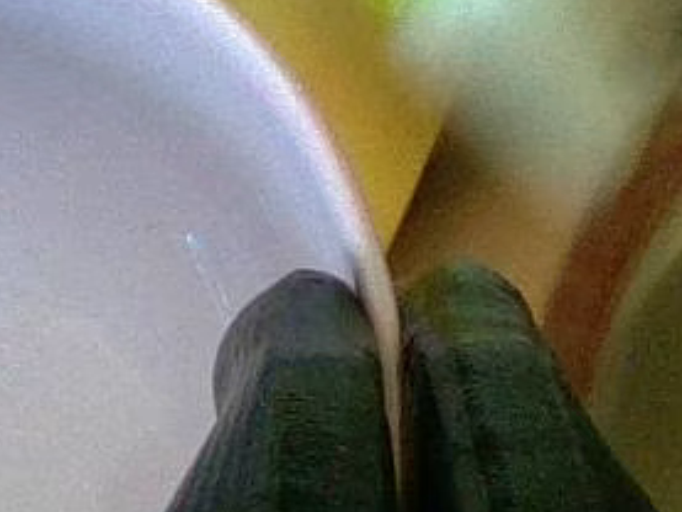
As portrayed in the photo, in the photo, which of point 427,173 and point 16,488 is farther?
point 427,173

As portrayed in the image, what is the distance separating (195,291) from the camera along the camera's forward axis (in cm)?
12.1

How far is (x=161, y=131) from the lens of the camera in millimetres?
116

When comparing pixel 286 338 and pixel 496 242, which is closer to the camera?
pixel 286 338

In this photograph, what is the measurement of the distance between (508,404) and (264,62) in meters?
0.044

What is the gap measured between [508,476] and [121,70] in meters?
0.071

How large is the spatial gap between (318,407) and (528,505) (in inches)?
0.60

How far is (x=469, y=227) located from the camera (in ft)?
0.966

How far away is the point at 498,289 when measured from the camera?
8.9cm

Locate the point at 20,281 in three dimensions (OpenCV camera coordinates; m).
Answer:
(-0.043, 0.003, 0.132)

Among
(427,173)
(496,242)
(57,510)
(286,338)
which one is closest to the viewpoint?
(286,338)

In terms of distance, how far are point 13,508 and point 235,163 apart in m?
0.057

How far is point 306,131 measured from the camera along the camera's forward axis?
9.2 centimetres

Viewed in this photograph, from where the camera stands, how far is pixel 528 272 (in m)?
0.260

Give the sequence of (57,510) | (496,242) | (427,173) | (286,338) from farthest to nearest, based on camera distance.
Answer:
1. (427,173)
2. (496,242)
3. (57,510)
4. (286,338)

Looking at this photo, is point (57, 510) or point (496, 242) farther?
point (496, 242)

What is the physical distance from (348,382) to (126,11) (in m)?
0.056

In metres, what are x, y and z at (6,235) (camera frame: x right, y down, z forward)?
(-0.045, -0.003, 0.131)

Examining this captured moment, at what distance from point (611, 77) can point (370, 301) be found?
213 mm

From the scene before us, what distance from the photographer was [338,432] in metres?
0.067

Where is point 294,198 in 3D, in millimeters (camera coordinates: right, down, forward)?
(-5, -6, 99)

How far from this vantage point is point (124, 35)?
110 millimetres

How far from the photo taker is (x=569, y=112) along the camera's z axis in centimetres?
29.0
